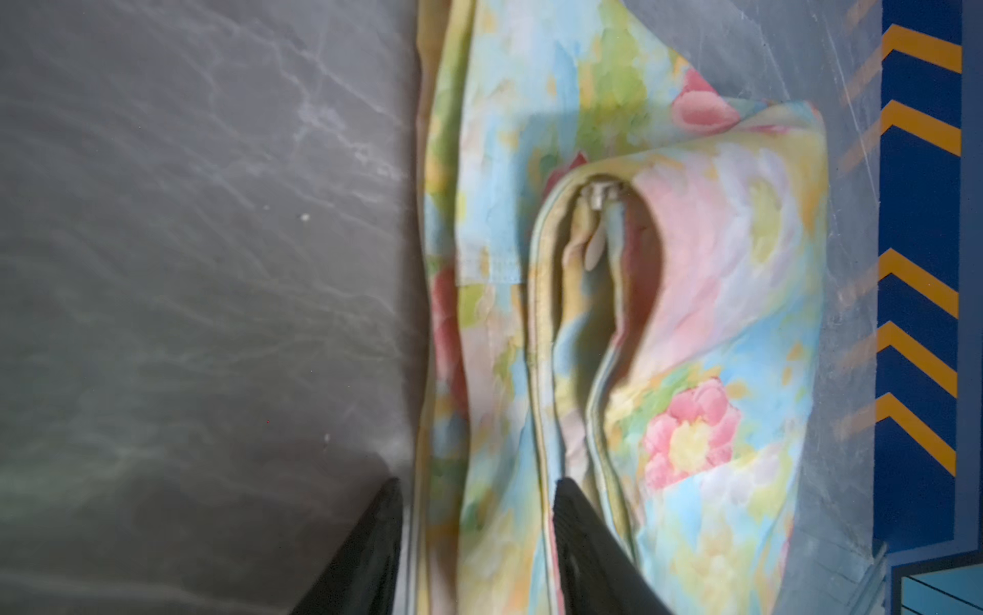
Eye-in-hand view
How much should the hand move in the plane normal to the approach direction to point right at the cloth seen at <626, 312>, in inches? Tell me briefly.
Move the gripper 1.6 inches right and 1.7 inches up.

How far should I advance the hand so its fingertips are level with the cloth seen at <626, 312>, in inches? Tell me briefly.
About 0.8 inches, forward only.

